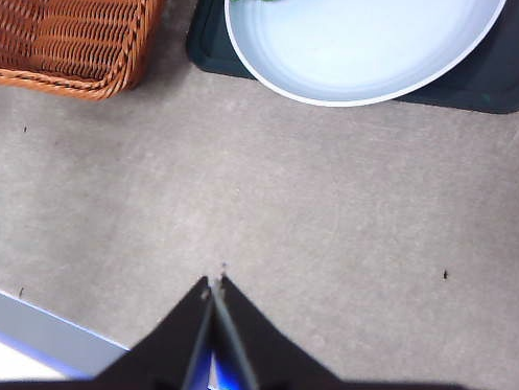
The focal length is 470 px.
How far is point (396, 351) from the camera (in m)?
0.308
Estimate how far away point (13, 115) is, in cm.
47.5
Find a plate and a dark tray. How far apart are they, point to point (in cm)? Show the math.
Plate: pixel (371, 31), depth ≈ 35.1 cm
Dark tray: pixel (496, 81), depth ≈ 31.7 cm
Offset in the image plane ≈ 8.5 cm
Depth offset = 35.1 − 31.7 = 3.4 cm
Total distance = √(offset in the image plane² + depth offset²) = √(8.5² + 3.4²) = 9.2 cm
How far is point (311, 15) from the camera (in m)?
0.371
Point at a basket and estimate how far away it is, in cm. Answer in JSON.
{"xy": [63, 20], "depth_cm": 45.3}
